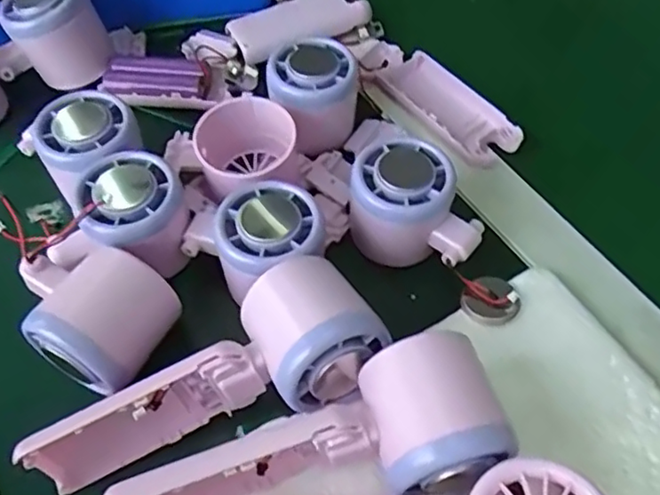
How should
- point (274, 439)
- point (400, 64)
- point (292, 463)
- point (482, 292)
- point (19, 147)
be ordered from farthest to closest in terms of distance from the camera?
point (400, 64), point (19, 147), point (482, 292), point (292, 463), point (274, 439)

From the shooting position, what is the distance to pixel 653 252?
756 mm

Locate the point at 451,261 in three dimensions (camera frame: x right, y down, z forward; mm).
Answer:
(65, 8, 332)

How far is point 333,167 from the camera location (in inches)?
15.38

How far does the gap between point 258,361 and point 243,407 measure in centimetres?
3.2

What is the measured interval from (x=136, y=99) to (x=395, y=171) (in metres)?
0.190

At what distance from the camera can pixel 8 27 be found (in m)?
0.386

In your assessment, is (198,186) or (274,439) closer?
(274,439)

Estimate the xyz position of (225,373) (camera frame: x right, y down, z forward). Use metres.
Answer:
(-0.046, 0.056, 0.273)

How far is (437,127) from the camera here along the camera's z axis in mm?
403

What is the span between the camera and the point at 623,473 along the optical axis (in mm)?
284

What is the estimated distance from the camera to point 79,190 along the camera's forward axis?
32.6 centimetres

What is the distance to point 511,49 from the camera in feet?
2.069

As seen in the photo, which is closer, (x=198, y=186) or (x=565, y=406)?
(x=565, y=406)

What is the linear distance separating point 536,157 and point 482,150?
1.107 ft

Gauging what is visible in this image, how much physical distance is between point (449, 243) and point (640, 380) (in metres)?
0.117

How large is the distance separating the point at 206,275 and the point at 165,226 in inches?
2.44

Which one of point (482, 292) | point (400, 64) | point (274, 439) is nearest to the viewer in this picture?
point (274, 439)

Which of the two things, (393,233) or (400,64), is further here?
(400,64)

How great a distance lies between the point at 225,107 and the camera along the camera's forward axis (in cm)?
35.1

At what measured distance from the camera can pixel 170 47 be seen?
18.65 inches

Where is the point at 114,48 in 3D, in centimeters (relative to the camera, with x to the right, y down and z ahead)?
(-15.7, -14.4, 45.1)

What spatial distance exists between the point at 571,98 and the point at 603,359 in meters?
0.441
